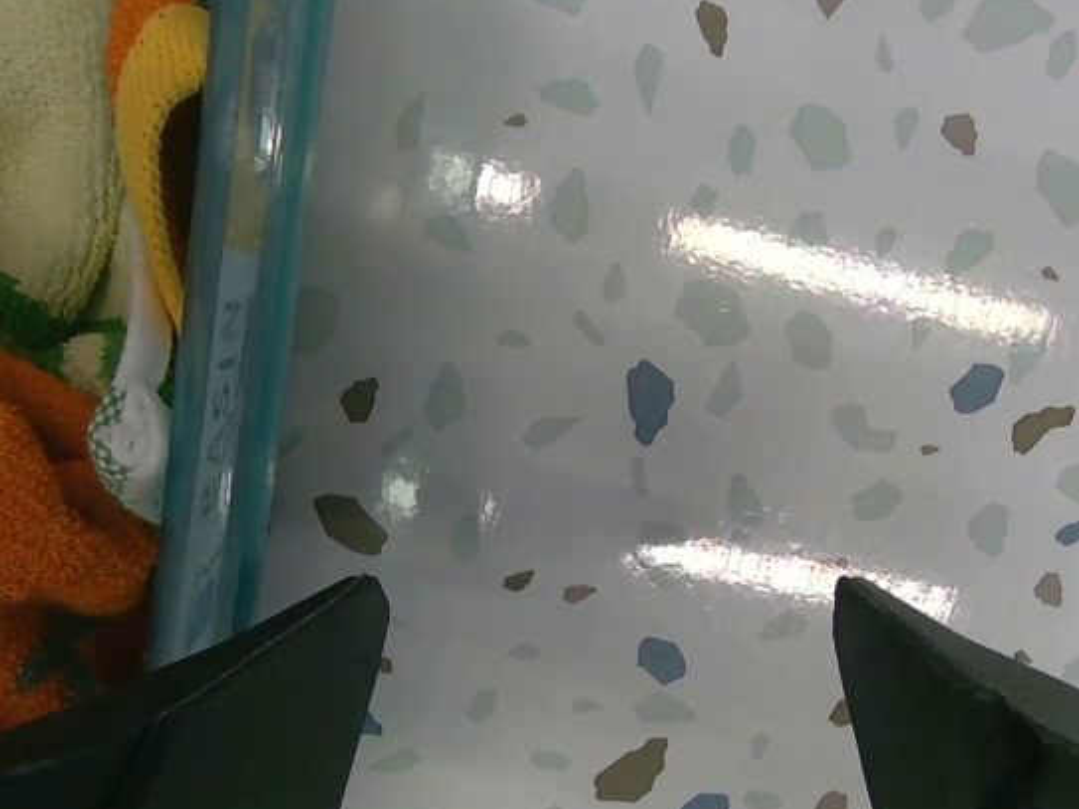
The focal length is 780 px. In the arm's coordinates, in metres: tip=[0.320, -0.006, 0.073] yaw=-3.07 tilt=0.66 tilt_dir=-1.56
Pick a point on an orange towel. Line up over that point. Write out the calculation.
Orange towel: pixel (76, 555)
Going straight down, the gripper lands at: (603, 512)
Offset right in the image ~ -0.077 m
Offset up in the image ~ 0.018 m (measured parallel to the ground, though from here the point appears below the landing spot)
Image right, in the arm's axes = (cos(yaw), sin(yaw)) = (cos(-3.07), sin(-3.07)) = (-0.997, -0.072)
Image up, in the arm's axes = (-sin(yaw), cos(yaw)) = (0.072, -0.997)
Move = offset right * image right + offset up * image up = -0.077 * (-0.997, -0.072) + 0.018 * (0.072, -0.997) = (0.078, -0.012) m
New position = tip + move = (0.320, -0.006) + (0.078, -0.012) = (0.398, -0.018) m
Distance to move = sqrt(0.078**2 + (-0.012)**2) = 0.079 m
Already lined up (within 0.02 m)? 0.079 >= 0.02, so no
